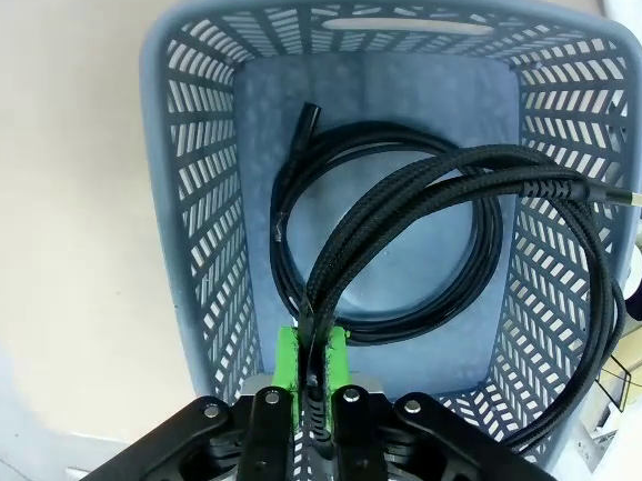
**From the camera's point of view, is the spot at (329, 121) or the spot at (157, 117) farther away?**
The spot at (329, 121), it's more distant.

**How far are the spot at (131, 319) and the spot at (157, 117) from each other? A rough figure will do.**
~9 inches

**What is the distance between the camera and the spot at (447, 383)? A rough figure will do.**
The depth is 13 inches.

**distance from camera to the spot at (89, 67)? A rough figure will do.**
Somewhere near 10 inches.

